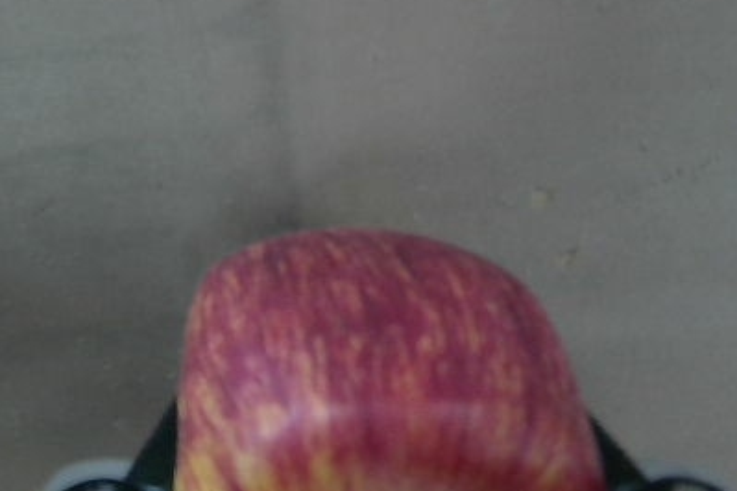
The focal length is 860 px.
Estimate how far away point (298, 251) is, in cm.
12.5
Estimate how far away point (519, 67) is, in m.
0.18
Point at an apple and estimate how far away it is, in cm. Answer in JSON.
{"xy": [385, 421], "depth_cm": 10.4}
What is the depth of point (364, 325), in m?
0.11
